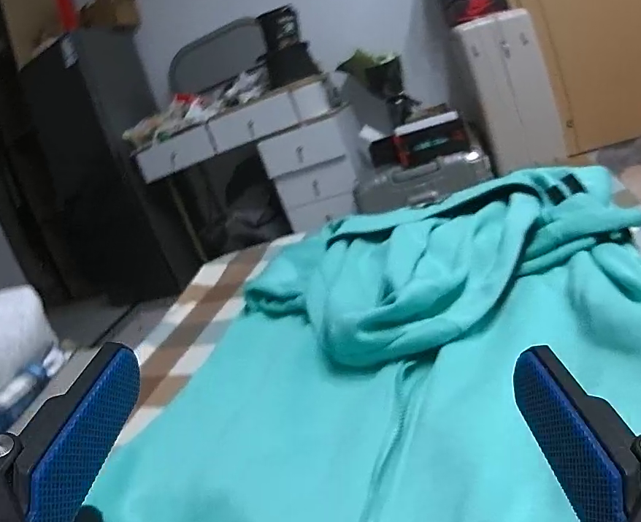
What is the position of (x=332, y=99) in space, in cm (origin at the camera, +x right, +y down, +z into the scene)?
(4.6, -63.4, 169.7)

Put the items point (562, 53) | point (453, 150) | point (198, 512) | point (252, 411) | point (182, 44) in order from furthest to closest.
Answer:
point (182, 44) → point (562, 53) → point (453, 150) → point (252, 411) → point (198, 512)

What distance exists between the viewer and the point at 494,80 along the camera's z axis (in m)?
1.357

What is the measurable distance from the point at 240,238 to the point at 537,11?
166.8 cm

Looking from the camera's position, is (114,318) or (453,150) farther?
(114,318)

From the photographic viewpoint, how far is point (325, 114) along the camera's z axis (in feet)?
5.343

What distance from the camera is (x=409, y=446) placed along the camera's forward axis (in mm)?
282

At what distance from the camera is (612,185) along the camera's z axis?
531 mm

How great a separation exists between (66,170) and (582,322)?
2.230m

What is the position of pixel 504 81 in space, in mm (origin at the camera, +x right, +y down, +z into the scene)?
(627, -599, 1351)

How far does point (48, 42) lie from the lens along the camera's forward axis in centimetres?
171.9

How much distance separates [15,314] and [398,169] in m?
1.186

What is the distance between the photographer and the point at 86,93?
1717mm

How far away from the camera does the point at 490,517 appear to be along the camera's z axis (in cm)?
20.6

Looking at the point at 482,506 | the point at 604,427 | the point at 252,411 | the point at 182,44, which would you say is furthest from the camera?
the point at 182,44

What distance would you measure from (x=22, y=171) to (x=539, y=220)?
2.548 meters

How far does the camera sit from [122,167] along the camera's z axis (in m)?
1.853

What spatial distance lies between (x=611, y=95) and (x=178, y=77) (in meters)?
2.093

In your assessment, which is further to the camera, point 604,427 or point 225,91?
point 225,91

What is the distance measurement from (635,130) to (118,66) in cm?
252.1

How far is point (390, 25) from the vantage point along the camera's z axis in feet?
5.766

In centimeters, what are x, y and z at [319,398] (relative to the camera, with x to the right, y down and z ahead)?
(-0.1, 11.4, 36.4)

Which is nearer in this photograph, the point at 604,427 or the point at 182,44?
the point at 604,427
